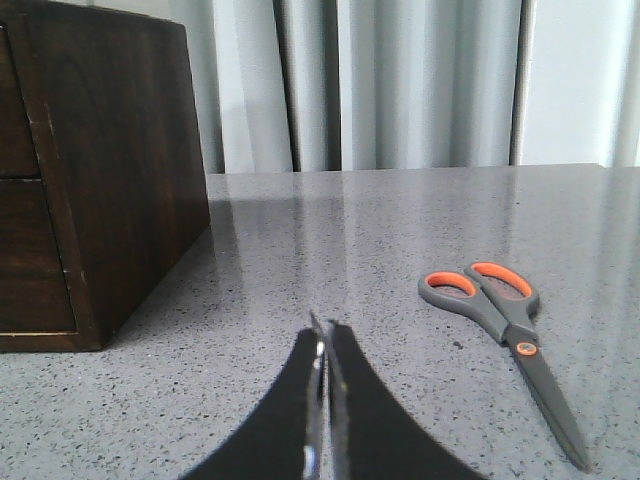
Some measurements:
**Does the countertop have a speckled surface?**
Yes, the countertop is speckled.

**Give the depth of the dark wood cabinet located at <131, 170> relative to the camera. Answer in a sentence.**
The photo places the dark wood cabinet located at <131, 170> at a depth of 354 mm.

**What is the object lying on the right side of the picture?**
a pair of scissors

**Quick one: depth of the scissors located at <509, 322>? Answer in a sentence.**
The range from the camera to the scissors located at <509, 322> is 309 mm.

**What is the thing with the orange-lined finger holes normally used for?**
cutting things like paper

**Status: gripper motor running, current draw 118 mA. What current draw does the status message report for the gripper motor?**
118 mA

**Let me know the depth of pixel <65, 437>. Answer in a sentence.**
Relative to the camera, pixel <65, 437> sits at a depth of 244 mm.

